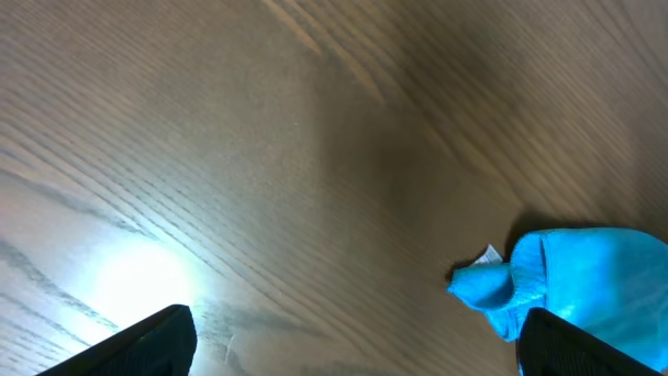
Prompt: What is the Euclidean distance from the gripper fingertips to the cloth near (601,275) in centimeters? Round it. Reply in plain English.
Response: Approximately 34 cm.

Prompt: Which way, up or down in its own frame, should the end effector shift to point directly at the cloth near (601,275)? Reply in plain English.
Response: Move the gripper down.

